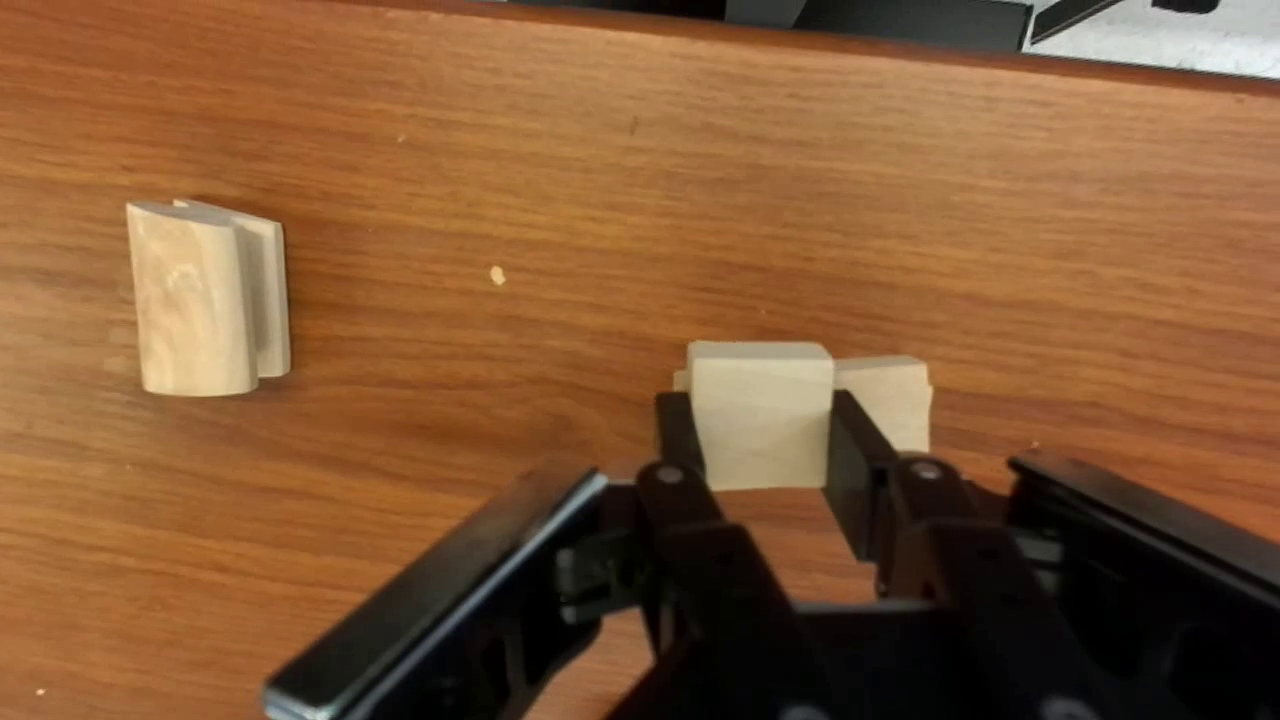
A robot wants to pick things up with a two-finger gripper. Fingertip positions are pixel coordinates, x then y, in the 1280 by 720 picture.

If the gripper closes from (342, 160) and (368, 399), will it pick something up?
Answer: No

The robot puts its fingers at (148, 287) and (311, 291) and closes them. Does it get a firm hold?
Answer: Yes

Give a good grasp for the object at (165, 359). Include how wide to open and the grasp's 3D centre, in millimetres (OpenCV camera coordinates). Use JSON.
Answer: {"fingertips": [[211, 171], [251, 405]], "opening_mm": 72, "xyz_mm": [-124, -21, 224]}

